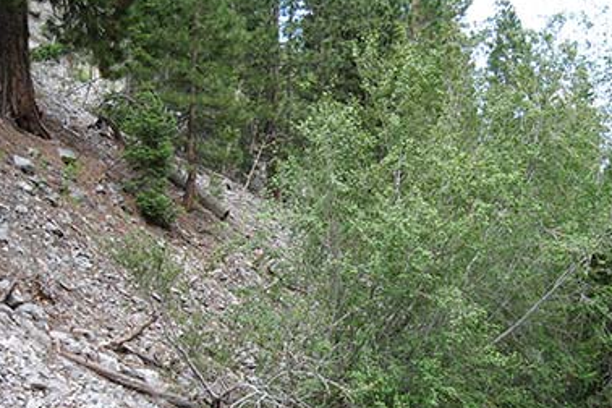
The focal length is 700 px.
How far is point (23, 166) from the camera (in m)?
7.488
